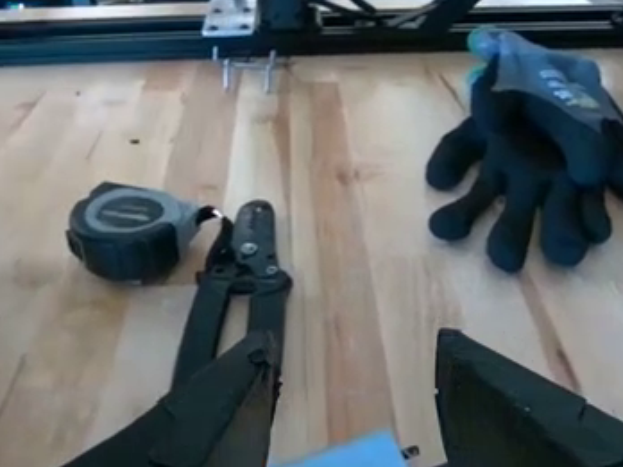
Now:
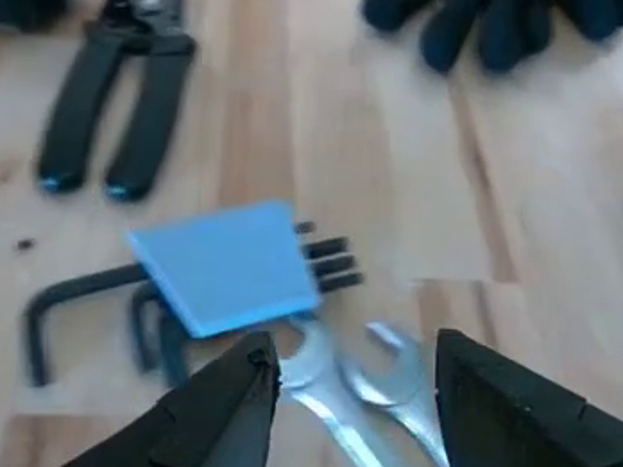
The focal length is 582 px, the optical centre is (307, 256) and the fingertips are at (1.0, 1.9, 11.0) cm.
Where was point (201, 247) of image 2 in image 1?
out of view
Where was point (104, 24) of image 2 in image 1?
[213, 270]
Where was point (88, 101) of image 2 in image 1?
[207, 344]
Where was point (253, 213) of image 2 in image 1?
[362, 449]
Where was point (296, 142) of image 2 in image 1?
[389, 365]
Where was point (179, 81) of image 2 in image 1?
[282, 316]
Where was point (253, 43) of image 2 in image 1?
[337, 267]
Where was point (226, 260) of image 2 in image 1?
out of view
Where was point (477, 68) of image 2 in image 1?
[544, 265]
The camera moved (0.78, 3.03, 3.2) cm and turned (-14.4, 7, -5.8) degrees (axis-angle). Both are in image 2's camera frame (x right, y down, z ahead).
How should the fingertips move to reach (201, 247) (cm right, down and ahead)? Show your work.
Same point in image 1: out of view, so can't triangulate
Depth ≈ 19.3 cm
Right of the camera = (x - centre x) · depth / focal length = (201 - 307) · 19.3 / 582 = -3.5 cm
Down from the camera = (y - centre y) · depth / focal length = (247 - 256) · 19.3 / 582 = -0.3 cm
Offset = (right, down, depth) - fingertips = (-3.5, -0.3, 19.3) - (1.0, 1.9, 11.0) = (-4.5, -2.2, 8.3) cm
Between the fingers? no
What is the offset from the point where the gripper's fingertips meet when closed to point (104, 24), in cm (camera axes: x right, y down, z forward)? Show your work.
Same point in image 1: (213, 270)
Lens distortion: small
With the camera's turn undone = (213, 270) rotated by (14.4, -7, 5.8) degrees = (141, 106)
Shift in y = 106 - 24 = 82 px
Pixels from centre = 106 - 256 = -150 px
Depth = (focal length · move down - pixels from centre · move ahead) / shift = (582 · 3.03 - (-150) · 3.2) / 82 = (1763.46 - (-480)) / 82 = 2243.46 / 82 = 27.4 cm
Right of the camera = (x - centre x) · depth / focal length = (104 - 307) · 27.4 / 582 = -9.6 cm
Down from the camera = (y - centre y) · depth / focal length = (24 - 256) · 27.4 / 582 = -10.9 cm
Offset = (right, down, depth) - fingertips = (-9.6, -10.9, 27.4) - (1.0, 1.9, 11.0) = (-10.6, -12.8, 16.4) cm
Between the fingers? no
